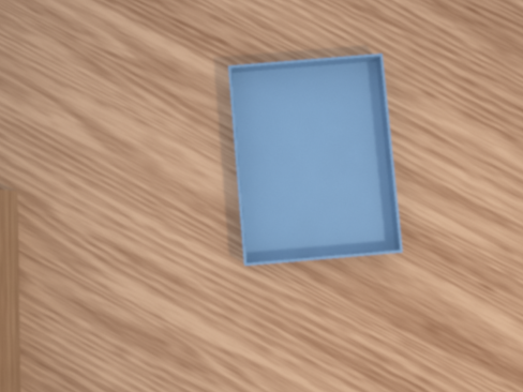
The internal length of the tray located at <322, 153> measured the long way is 135mm.
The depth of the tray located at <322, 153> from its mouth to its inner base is 13mm.
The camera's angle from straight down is 2 degrees.
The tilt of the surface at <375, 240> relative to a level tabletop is 0 degrees.
